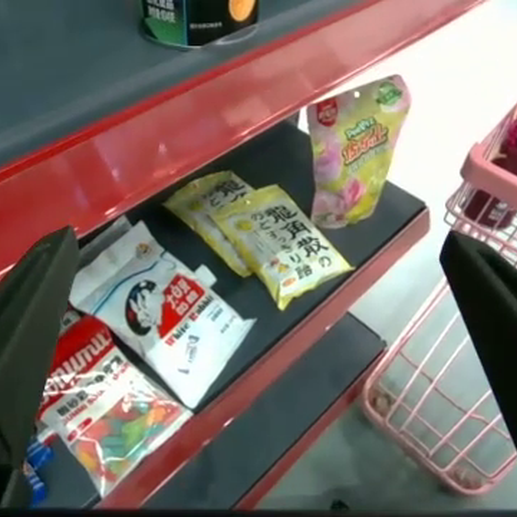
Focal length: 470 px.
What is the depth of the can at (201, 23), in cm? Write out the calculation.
Actual size ≈ 5.8 cm
Edges: (141, 23), (254, 23)
Size in pixels = 254 − 141 = 113 px
Distance from the camera = focal length × actual size / size in pixels = 470 × 5.8 / 113 = 24.1 cm
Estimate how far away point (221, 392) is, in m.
0.563
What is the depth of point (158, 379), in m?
0.562
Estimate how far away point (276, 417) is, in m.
0.929
